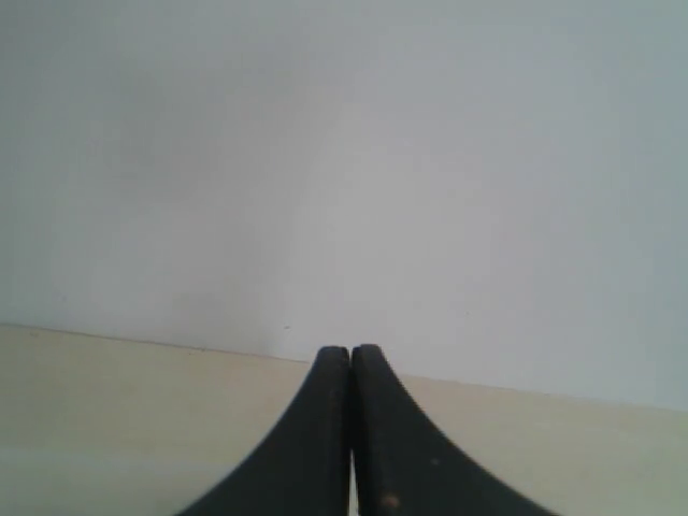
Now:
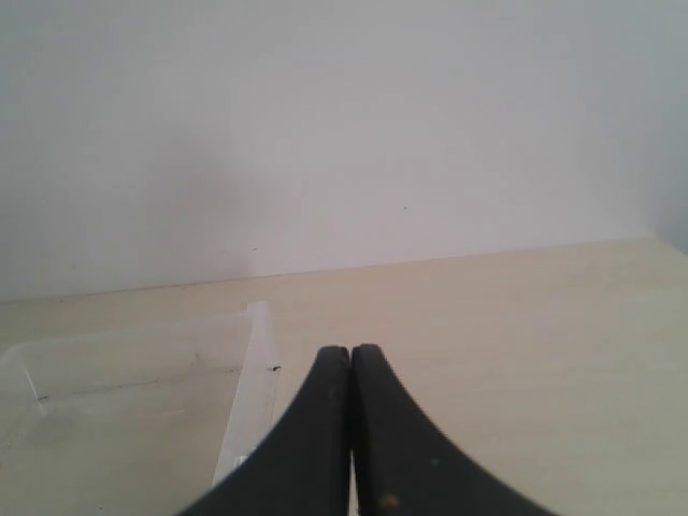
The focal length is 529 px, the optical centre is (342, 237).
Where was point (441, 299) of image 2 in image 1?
[501, 457]
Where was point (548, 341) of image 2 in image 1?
out of view
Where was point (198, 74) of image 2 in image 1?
[292, 136]
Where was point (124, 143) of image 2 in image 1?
[174, 187]
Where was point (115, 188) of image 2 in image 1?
[146, 233]
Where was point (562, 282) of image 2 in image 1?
[632, 462]
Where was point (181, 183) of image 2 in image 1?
[227, 246]
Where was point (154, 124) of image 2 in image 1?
[219, 175]
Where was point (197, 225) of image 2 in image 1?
[230, 294]
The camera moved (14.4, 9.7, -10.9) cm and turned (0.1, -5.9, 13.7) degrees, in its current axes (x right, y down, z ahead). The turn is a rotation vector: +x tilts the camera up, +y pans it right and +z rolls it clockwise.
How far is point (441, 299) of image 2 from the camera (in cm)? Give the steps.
In image 1: (501, 457)
Lens distortion: small
With the camera's turn undone = (501, 457) rotated by (-0.1, 5.9, -13.7) degrees = (613, 415)
Disparity in x = 613 - 441 = 172 px
Pixels from centre = 613 - 342 = 271 px
Depth = (focal length * move right - pixels from centre * move ahead) / disparity = (529 * 14.4 - 271 * (-10.9)) / 172 = (7617.6 - (-2953.9)) / 172 = 10571.5 / 172 = 61.5 cm
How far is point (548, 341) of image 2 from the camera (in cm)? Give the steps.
In image 1: out of view, so can't triangulate
Depth by eye ≈ 51.8 cm
